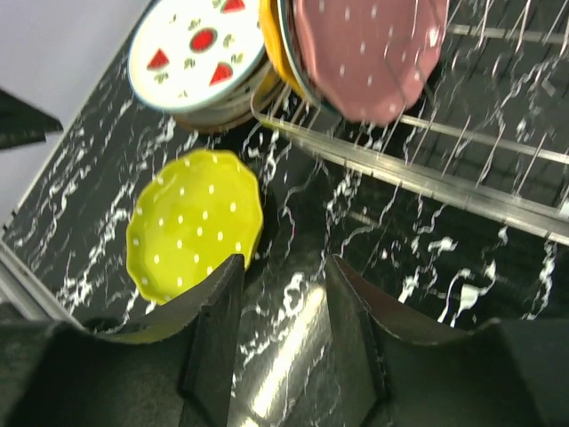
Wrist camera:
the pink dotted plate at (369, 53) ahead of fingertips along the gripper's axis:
217 millimetres
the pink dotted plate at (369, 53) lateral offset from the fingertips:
right: 73 millimetres
